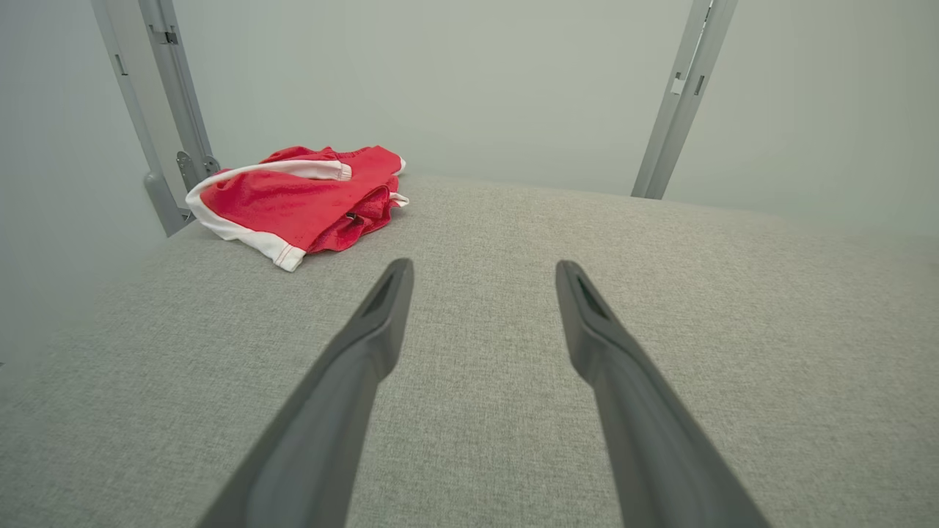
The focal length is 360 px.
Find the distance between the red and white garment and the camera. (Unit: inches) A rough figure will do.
13
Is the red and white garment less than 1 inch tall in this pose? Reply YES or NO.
NO
